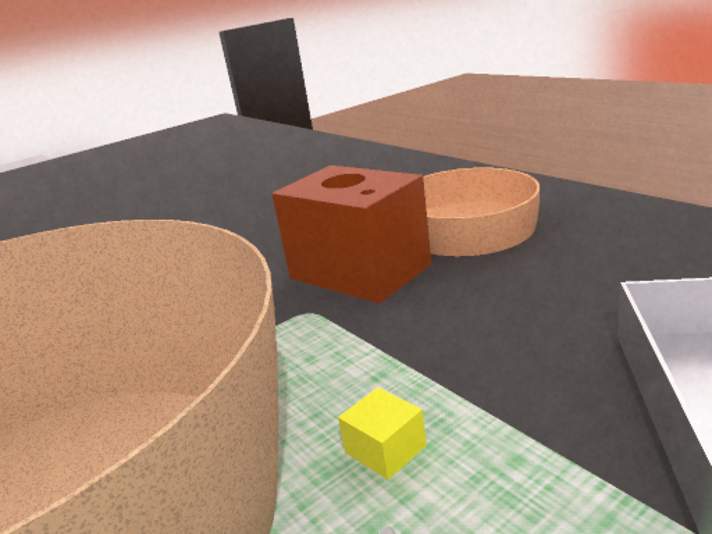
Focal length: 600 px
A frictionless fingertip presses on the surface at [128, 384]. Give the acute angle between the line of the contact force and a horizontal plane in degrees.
13
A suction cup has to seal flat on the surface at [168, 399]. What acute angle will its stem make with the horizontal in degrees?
88
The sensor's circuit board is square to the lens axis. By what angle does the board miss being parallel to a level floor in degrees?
64
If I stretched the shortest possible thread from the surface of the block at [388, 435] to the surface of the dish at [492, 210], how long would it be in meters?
0.154
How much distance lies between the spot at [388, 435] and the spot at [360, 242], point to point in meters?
0.135
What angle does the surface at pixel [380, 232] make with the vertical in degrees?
0
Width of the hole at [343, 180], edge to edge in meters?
0.027
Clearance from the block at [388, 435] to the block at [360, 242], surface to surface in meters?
0.101
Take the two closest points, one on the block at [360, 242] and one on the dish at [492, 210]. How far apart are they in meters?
0.009
